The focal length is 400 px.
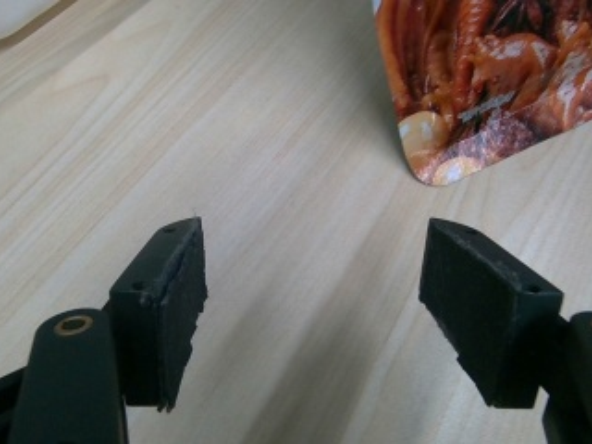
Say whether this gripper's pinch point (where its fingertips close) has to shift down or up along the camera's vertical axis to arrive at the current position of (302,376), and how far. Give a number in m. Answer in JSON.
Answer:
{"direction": "down", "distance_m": 0.040}

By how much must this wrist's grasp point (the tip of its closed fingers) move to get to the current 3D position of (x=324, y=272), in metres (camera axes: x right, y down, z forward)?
(0.005, 0.010, 0.024)

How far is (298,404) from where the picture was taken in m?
0.119

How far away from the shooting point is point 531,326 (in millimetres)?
70

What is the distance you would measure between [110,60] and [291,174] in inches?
3.92

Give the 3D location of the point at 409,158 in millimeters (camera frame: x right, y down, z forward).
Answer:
(43, -24, 154)

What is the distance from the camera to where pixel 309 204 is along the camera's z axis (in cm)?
14.8

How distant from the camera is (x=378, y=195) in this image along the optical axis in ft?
0.497

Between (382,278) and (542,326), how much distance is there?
69mm

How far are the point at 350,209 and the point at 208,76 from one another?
0.282 ft

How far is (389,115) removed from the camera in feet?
0.552

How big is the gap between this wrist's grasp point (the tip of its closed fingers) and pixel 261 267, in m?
0.030

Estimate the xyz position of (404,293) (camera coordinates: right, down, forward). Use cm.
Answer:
(3.6, 2.4, 13.6)

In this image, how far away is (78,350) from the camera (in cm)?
6.0

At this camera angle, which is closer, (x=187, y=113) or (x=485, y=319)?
(x=485, y=319)

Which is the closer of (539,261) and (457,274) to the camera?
(457,274)

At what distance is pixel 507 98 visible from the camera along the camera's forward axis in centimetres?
15.5

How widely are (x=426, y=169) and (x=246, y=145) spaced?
6.9 centimetres

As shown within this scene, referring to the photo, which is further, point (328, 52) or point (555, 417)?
point (328, 52)

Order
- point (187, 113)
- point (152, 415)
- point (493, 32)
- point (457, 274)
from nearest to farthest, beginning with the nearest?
1. point (457, 274)
2. point (152, 415)
3. point (493, 32)
4. point (187, 113)

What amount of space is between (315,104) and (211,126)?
4.4 centimetres

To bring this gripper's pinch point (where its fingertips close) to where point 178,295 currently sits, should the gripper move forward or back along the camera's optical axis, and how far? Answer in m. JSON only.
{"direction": "back", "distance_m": 0.036}

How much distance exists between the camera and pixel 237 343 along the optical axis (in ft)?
0.413

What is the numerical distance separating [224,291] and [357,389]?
0.052m

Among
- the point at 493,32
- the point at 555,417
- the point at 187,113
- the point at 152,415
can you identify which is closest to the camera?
the point at 555,417

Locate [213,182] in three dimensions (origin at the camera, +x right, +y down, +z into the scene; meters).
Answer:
(-0.031, -0.015, 0.150)

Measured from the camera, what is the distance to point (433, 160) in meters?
0.154
